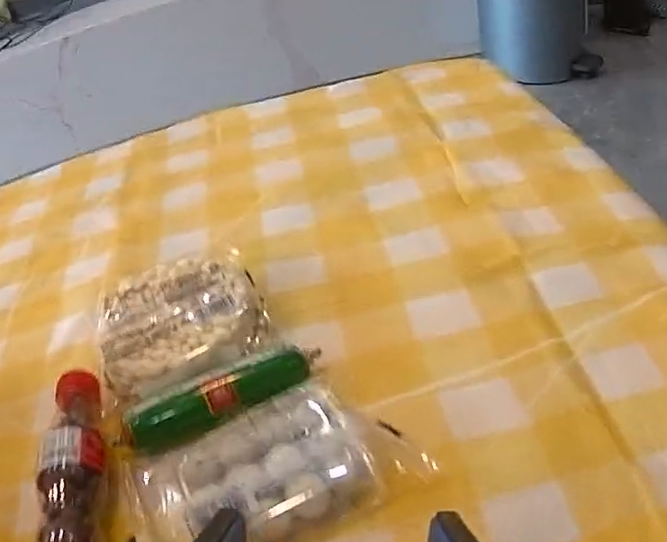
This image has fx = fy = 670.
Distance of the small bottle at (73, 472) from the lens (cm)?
It's 24.3cm away.
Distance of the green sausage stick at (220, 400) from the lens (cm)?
It's 27.0cm away.
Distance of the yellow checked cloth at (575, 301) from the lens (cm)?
It's 30.3cm away.
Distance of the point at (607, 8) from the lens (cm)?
It's 159.5cm away.
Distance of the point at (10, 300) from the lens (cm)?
It's 39.2cm away.
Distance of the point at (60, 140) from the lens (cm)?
It's 150.4cm away.
